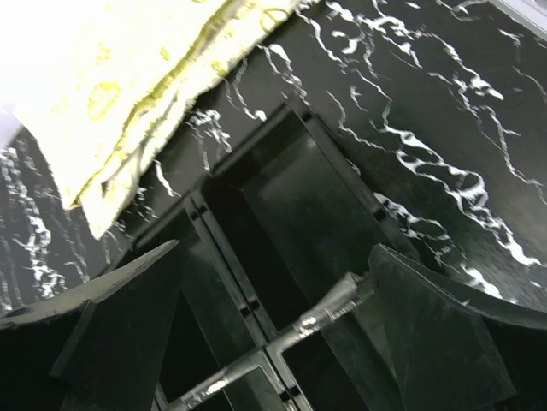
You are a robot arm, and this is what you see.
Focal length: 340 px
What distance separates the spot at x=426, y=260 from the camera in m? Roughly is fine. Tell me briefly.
Somewhere near 0.27 m.
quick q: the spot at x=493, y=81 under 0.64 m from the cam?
Yes
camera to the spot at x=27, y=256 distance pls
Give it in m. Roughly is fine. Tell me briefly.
Somewhere near 0.51 m.
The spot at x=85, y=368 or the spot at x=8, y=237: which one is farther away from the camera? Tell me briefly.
Farther: the spot at x=8, y=237
